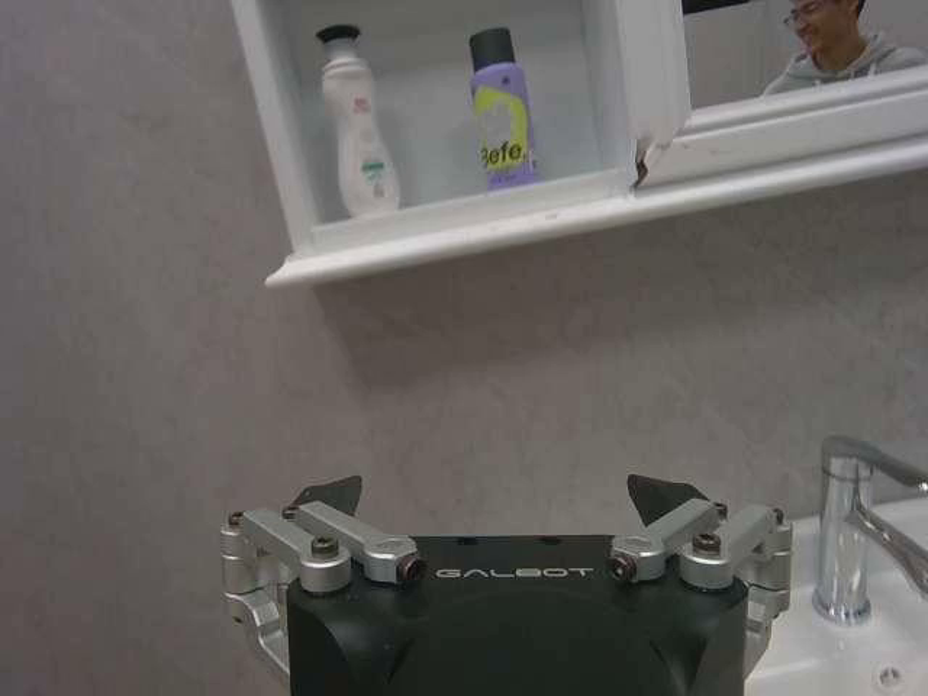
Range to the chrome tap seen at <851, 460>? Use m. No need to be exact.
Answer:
Approximately 0.51 meters.
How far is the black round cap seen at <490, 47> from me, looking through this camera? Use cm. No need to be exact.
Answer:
It's roughly 44 centimeters from the lens.
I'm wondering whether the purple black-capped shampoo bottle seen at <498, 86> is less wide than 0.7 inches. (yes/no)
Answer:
No
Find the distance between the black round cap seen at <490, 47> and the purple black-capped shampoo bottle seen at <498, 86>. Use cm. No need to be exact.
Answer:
Looks like 3 centimeters.
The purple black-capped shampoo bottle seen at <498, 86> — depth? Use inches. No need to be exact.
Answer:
About 17 inches from the camera.
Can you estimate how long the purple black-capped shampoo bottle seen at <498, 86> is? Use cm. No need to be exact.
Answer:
12 centimeters end to end.
